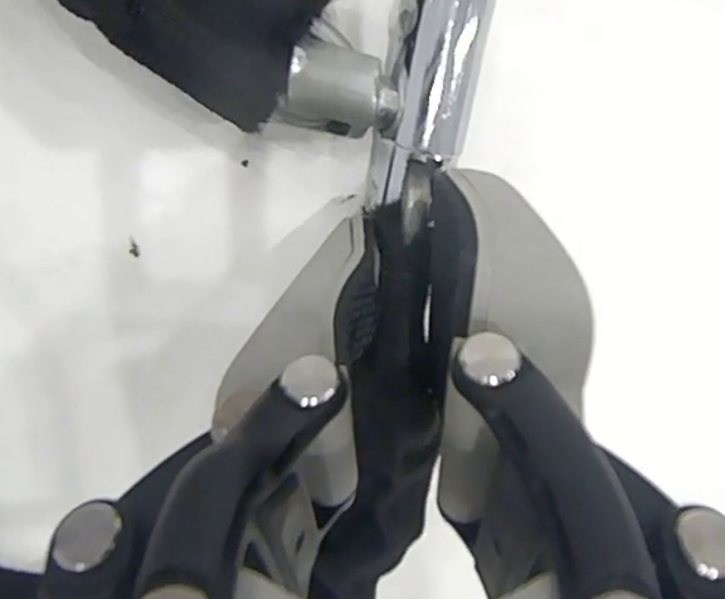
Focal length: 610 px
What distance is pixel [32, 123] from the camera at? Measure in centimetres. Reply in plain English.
Relative to the camera, pixel [32, 123] sits at a depth of 12.0cm.
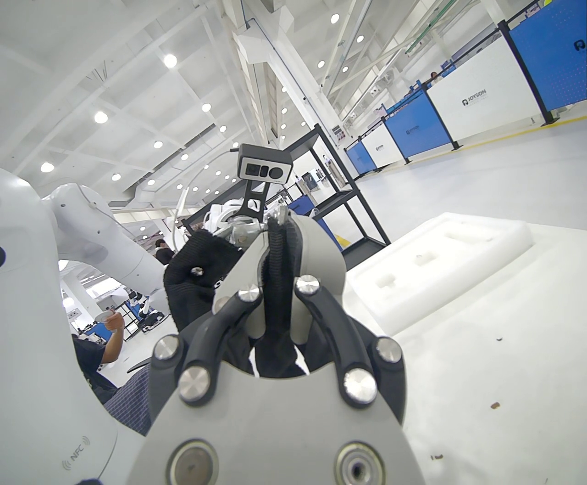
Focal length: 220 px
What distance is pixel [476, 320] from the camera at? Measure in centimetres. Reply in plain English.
Relative to the camera, pixel [476, 320] sits at a depth of 30.4cm.
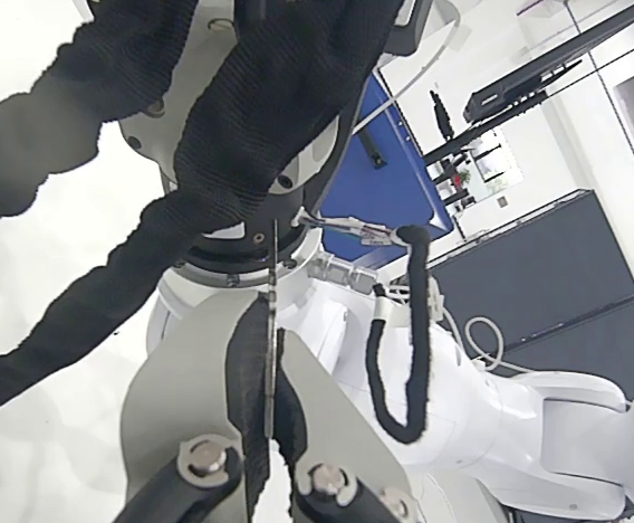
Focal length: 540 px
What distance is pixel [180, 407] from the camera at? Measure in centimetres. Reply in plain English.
Relative to the camera, pixel [180, 407] sits at a depth of 9.9cm.
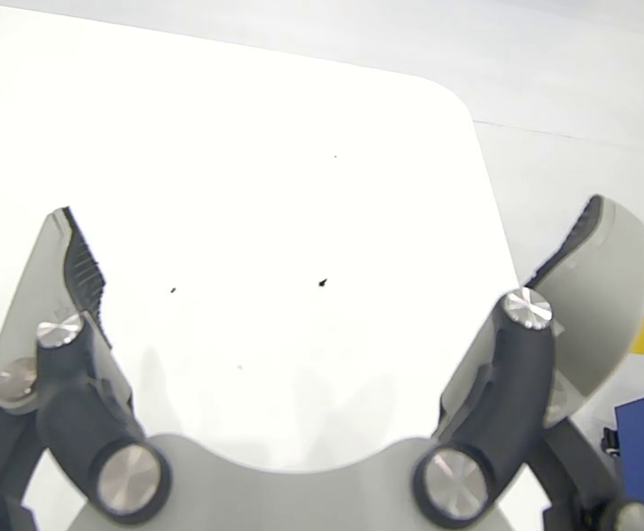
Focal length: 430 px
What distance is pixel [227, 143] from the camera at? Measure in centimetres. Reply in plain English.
Relative to the camera, pixel [227, 143] sits at a depth of 32.7cm.
